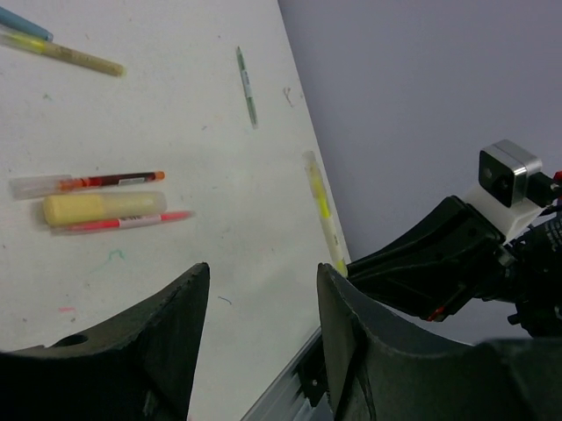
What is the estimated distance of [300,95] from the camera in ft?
2.515

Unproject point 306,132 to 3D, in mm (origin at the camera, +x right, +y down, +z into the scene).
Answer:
(45, -178, 749)

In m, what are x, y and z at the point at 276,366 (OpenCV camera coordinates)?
(-0.014, 0.214, 0.477)

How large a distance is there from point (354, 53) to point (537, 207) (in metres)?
0.616

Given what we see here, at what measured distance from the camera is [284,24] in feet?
2.545

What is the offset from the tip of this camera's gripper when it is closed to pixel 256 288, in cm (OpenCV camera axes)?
(-3.3, 8.2, 33.1)

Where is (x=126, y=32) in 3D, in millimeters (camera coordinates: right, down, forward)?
(-180, -202, 379)

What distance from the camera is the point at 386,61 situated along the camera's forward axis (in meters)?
0.738

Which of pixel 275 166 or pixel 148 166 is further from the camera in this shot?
pixel 275 166

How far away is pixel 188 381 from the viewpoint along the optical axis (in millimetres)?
111

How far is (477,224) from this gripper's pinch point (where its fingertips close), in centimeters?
20.4

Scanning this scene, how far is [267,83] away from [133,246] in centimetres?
43.0

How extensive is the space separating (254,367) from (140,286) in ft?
0.644

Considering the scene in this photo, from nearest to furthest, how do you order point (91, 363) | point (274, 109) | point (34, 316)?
point (91, 363), point (34, 316), point (274, 109)

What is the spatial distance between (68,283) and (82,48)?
0.741 feet

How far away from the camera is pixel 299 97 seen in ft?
2.482

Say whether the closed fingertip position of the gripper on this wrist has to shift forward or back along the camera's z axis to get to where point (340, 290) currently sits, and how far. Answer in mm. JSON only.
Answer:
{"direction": "back", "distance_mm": 38}

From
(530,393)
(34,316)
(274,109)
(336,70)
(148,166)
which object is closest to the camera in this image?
(530,393)

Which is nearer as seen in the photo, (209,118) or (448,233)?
(448,233)

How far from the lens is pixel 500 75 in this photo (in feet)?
2.128

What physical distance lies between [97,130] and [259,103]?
0.326 metres

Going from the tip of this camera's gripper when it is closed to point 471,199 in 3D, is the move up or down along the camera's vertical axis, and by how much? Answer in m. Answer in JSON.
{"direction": "up", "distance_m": 0.036}

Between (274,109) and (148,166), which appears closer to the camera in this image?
(148,166)

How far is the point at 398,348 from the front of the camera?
0.211 feet

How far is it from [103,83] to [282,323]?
15.15 inches

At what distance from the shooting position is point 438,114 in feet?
2.328

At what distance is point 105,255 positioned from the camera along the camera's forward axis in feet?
0.998
